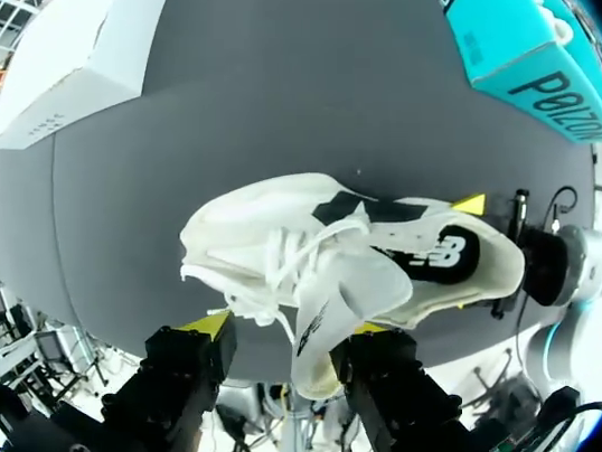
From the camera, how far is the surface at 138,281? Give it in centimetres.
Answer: Approximately 24.0 centimetres.
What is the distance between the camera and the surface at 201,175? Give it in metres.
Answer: It's 0.220 metres away.
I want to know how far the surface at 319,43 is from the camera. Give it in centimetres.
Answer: About 19.8 centimetres.
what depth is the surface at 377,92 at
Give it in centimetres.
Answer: 20.8 centimetres.
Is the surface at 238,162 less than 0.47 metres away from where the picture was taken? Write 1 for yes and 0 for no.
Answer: 1
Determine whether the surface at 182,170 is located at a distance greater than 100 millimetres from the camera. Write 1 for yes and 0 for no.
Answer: 1
